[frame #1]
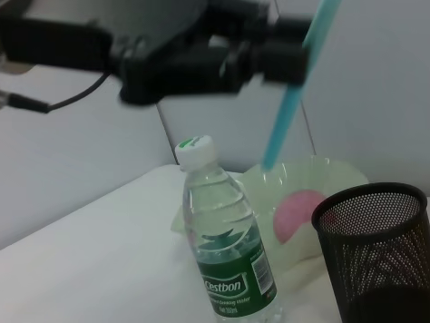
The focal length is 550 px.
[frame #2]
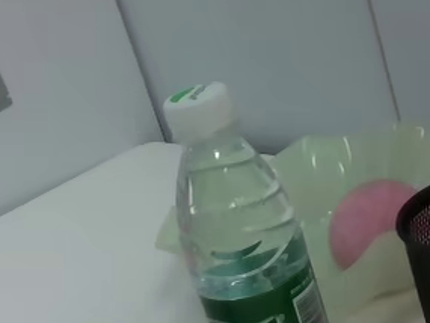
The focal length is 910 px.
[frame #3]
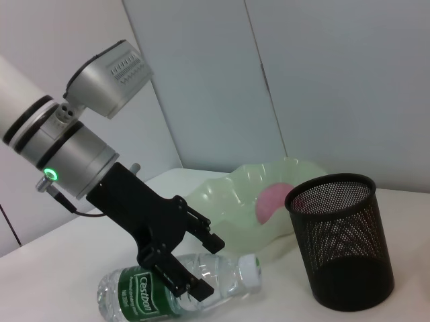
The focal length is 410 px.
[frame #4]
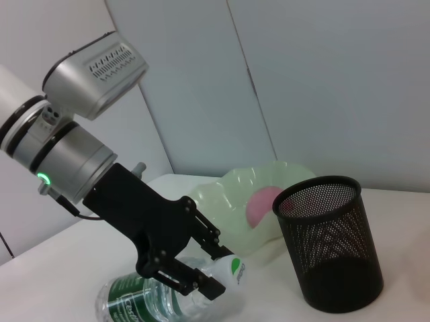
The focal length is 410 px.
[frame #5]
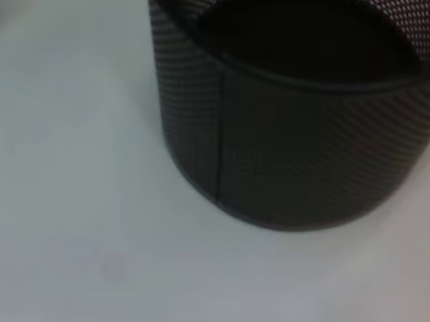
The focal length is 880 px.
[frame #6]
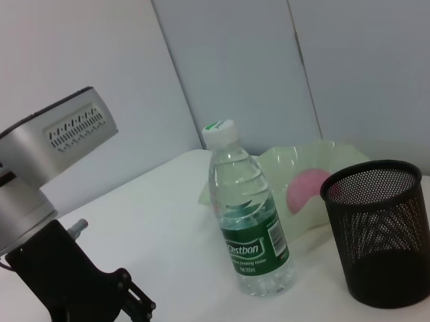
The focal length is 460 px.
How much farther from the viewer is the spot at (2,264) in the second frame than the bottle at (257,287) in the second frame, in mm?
377
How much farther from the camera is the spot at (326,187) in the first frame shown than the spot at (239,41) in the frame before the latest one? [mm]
371
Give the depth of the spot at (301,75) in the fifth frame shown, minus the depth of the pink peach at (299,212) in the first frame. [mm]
-294
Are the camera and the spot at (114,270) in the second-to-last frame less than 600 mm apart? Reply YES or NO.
YES.
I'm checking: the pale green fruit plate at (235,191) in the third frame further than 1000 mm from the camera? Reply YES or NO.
NO.
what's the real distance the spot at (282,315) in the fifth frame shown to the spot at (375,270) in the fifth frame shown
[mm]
29
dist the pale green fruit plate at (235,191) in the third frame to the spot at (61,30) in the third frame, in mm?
507
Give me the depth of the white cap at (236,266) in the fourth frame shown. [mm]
381
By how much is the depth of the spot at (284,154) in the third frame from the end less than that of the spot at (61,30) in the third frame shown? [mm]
149
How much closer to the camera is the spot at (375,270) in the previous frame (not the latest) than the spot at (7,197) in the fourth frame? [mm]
565
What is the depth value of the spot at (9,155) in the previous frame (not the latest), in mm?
264
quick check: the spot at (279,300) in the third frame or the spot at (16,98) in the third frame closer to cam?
spot at (16,98) in the third frame
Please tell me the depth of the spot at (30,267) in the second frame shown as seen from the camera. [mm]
788
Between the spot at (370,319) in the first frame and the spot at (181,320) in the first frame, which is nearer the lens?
spot at (370,319) in the first frame
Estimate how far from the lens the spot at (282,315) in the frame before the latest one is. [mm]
249
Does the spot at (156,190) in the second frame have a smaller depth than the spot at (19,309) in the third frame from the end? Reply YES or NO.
NO.
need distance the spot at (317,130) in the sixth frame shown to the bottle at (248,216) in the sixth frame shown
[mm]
334
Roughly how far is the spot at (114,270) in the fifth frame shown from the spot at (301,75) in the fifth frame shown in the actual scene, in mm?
82
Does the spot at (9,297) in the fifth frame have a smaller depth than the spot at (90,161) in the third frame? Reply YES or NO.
YES.
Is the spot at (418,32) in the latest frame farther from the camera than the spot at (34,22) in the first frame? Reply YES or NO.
YES.
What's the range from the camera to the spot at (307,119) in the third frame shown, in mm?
637
